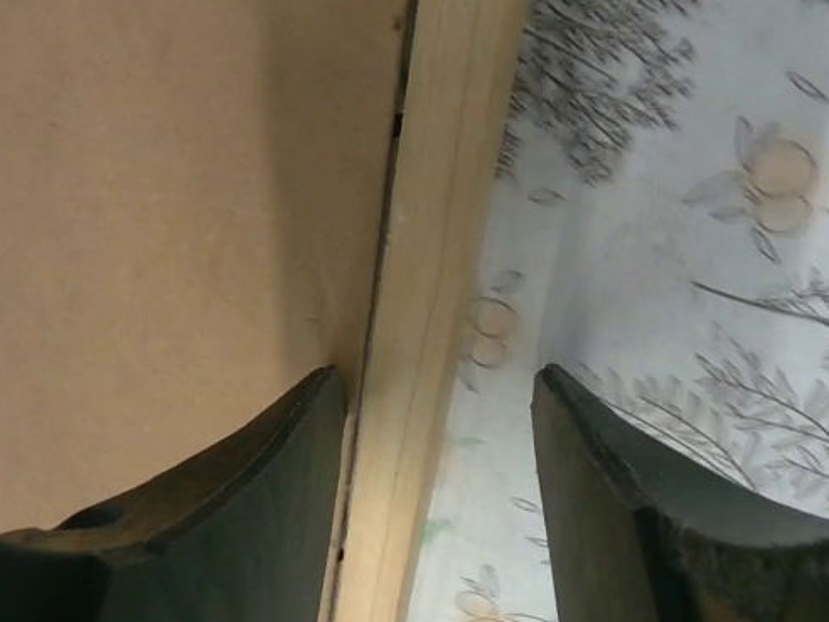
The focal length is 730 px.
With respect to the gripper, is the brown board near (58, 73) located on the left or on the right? left
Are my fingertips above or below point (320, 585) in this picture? above
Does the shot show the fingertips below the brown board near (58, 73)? yes
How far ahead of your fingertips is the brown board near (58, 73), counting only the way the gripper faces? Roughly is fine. 2 inches
